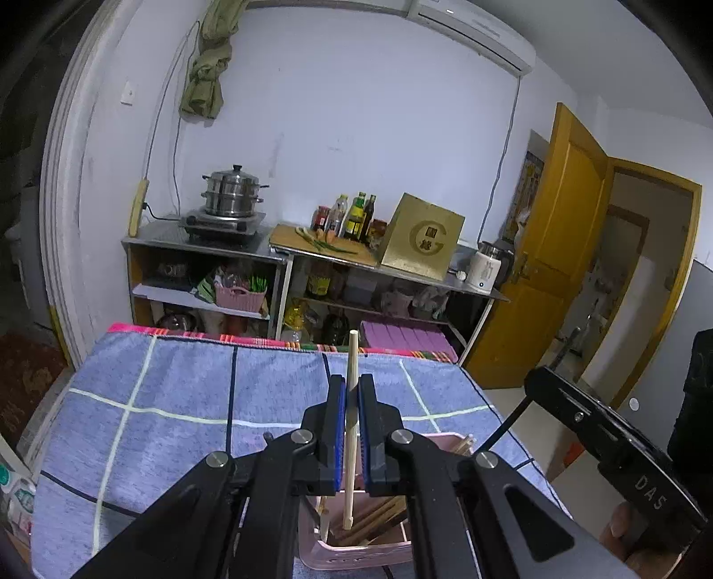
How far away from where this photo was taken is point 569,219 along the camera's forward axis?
1201mm

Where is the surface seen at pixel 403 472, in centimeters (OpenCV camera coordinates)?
(1.4, 4.6, 6.8)

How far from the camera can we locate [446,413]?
0.460 metres

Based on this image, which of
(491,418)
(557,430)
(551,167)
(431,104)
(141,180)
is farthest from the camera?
(557,430)

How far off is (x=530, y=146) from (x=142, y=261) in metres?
2.356

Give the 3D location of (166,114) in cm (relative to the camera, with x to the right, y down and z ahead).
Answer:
(-83.2, -88.3, 76.0)

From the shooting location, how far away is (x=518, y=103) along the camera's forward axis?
114.2 cm

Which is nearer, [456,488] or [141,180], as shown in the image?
[456,488]

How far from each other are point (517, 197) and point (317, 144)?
1.315m

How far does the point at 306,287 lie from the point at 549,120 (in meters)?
2.069

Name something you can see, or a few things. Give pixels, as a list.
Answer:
- pink holder (357, 559)

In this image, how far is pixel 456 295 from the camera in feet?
5.422

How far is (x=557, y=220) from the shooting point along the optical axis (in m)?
1.190

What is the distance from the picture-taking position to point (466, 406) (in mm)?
490

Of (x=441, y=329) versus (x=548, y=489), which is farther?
(x=441, y=329)

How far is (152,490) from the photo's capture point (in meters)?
0.196

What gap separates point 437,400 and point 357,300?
3.461 feet

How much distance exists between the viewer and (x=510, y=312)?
1.429m
